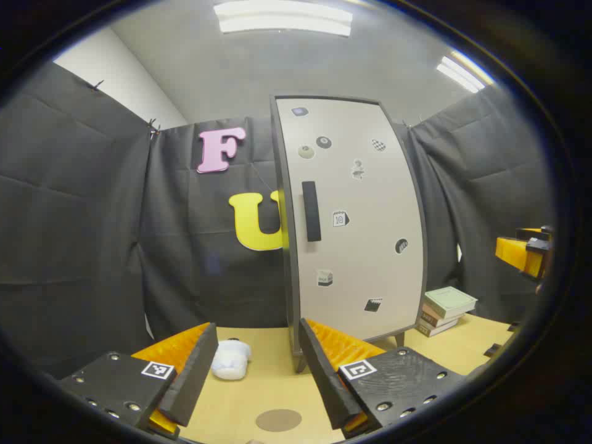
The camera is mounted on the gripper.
### Report the point-to-point distance between the pale sticker-dotted cabinet at pixel <357, 216> and the point at <259, 123>. Report lengths in cm. No need to be exact. Spell it out.
One hundred five centimetres

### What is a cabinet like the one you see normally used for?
Storing things

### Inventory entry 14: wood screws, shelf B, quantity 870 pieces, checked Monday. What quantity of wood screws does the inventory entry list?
The entry lists 870 pieces of wood screws.

### How much farther from the camera is the point at <201, 140> than the point at <270, 347> (cm)? No need to be exact. Spell it out.
Thirty-nine centimetres

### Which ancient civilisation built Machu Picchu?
The Inca

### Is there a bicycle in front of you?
No

### Which is nearer in depth, the point at <345, 319> or the point at <259, 123>?
The point at <345, 319>

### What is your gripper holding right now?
Nothing

### Depth-wise, the point at <238, 115> or the pale sticker-dotted cabinet at pixel <357, 216>: which comes first?
The pale sticker-dotted cabinet at pixel <357, 216>

